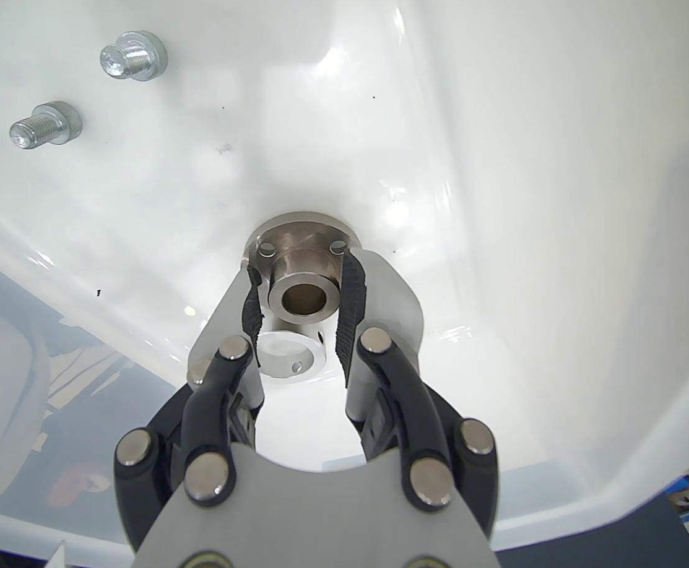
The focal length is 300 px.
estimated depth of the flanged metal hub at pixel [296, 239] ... 11.9 centimeters
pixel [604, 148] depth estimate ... 11.5 centimeters
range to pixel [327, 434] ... 27.4 centimeters
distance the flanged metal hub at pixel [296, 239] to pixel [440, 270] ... 7.6 centimeters
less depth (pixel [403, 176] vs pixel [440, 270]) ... pixel [403, 176]
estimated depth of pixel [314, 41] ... 8.3 centimeters
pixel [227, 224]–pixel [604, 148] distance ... 15.7 centimeters
